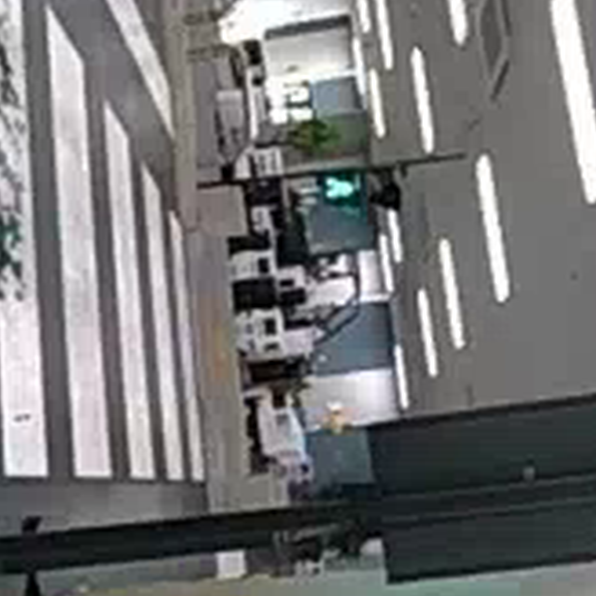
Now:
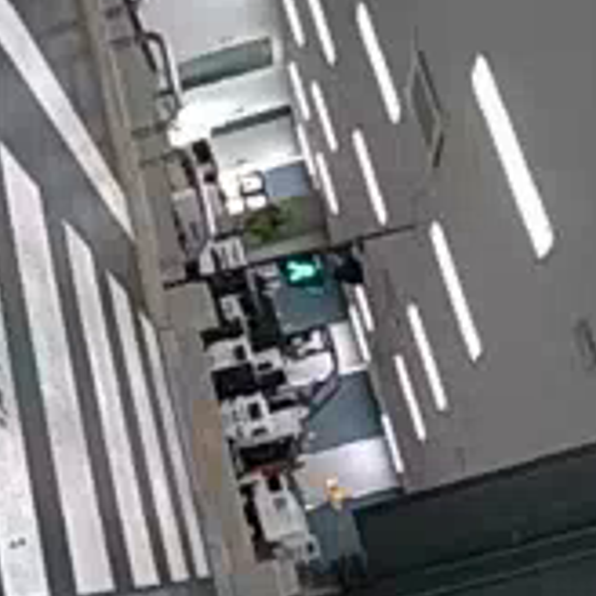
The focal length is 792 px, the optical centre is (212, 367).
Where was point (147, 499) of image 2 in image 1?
[153, 394]
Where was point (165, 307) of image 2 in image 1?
[196, 207]
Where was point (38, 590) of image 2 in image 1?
[37, 466]
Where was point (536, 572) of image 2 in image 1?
[543, 509]
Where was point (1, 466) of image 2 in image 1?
[14, 339]
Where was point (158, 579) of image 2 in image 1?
[154, 474]
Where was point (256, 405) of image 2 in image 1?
[272, 320]
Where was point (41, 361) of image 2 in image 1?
[65, 241]
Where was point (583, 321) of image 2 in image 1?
out of view
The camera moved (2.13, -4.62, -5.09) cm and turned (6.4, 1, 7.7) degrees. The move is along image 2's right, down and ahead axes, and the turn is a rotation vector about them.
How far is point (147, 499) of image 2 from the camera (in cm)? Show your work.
In image 1: (153, 394)
Lens distortion: small
With the camera's turn undone = (153, 394) rotated by (-6.4, -1, -7.7) degrees = (149, 492)
Disparity in y = 492 - 499 = -7 px, too small to triangulate
Depth ≈ 501.5 cm
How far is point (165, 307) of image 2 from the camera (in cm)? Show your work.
In image 1: (196, 207)
Lens distortion: small
With the camera's turn undone = (196, 207) rotated by (-6.4, -1, -7.7) degrees = (167, 302)
Disparity in y = 302 - 307 = -5 px, too small to triangulate
Depth ≈ 727.3 cm
